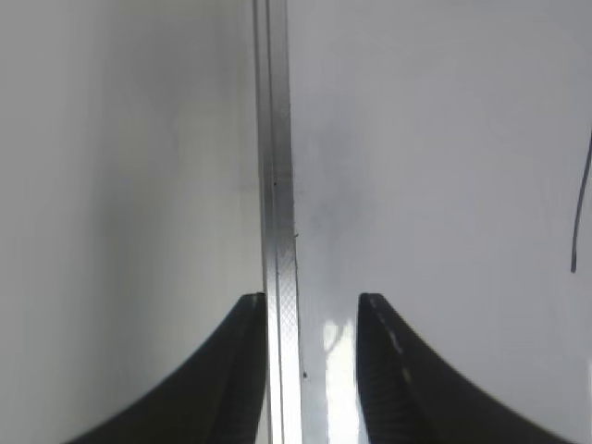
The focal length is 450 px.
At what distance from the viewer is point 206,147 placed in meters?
0.26

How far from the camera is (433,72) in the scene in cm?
26.8

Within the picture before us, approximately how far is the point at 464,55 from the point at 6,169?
0.883ft

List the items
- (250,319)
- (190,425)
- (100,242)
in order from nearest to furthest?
(190,425)
(250,319)
(100,242)

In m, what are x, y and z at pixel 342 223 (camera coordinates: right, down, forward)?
(0.027, 0.009, 0.261)

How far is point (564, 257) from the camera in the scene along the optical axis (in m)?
0.27

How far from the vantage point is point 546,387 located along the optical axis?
0.27 meters

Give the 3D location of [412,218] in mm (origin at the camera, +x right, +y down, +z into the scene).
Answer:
(67, 7, 264)

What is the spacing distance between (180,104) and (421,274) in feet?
0.55

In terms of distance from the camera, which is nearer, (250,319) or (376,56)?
(250,319)

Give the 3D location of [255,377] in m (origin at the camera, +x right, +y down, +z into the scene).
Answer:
(-0.009, 0.038, 0.100)

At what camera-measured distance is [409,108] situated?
266 mm

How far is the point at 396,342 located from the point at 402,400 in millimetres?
18

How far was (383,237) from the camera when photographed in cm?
26.2

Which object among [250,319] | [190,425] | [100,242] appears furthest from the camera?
[100,242]

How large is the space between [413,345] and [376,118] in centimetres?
19.3

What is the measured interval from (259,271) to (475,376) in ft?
0.45

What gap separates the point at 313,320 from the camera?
0.26 m

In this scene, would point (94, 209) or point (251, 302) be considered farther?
point (94, 209)

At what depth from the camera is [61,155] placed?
10.11 inches

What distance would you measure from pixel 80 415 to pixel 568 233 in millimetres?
295

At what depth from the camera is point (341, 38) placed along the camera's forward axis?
0.870 ft
